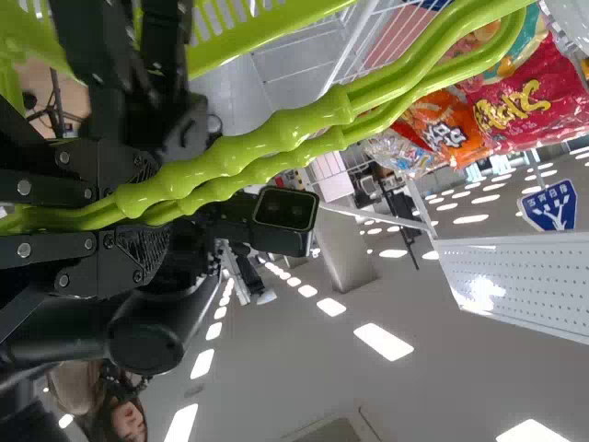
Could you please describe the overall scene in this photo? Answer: A black robotic gripper is holding the bright green handles of what looks like a shopping basket. Colourful snack bags sit near a wire rack and a white pegboard panel, in a large room with many bright ceiling lights. Part of a person's face can be seen near the bottom left.
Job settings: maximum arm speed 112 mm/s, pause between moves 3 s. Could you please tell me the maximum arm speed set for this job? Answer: 112 mm/s
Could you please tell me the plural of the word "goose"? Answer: Geese
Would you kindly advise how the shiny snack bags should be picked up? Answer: Grip them gently so that the packaging isn't crushed or torn.
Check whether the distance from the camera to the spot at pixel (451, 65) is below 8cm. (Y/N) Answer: N
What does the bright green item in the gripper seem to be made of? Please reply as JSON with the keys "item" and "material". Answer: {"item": "bright green item in the gripper", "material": "plastic"}
